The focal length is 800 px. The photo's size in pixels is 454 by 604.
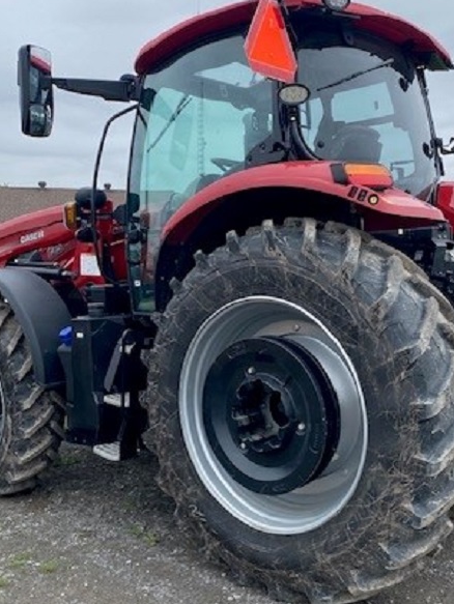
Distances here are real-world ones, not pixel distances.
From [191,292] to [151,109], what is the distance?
4.37 feet

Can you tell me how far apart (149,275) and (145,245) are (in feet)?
0.55

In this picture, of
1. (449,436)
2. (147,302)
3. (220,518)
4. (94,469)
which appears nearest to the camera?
(449,436)

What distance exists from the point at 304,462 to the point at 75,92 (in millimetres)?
2489

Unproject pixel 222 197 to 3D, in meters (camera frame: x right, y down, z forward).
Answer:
(-0.02, -0.45, 3.51)

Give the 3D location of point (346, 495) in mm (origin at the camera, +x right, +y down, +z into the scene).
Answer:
(464, 751, 3094)

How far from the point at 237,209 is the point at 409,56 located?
1.34 m

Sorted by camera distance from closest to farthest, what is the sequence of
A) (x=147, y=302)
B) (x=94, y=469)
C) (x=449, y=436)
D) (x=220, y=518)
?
1. (x=449, y=436)
2. (x=220, y=518)
3. (x=147, y=302)
4. (x=94, y=469)

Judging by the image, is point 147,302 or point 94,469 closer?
point 147,302

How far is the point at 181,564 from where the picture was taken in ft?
11.8

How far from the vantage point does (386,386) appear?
296 centimetres

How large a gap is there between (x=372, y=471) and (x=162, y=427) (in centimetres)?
109

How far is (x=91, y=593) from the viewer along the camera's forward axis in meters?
3.32

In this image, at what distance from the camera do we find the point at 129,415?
4196mm

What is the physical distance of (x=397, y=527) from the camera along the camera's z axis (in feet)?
9.53

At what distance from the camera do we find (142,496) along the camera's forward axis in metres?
4.62

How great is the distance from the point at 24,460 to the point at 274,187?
221 centimetres

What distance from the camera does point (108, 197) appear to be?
4.85 m

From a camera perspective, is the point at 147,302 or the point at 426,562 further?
the point at 147,302

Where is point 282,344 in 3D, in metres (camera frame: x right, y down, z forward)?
(0.23, 0.18, 3.36)

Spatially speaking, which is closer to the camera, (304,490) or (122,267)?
(304,490)

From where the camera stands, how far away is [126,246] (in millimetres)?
4481

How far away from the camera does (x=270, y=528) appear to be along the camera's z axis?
3336 millimetres
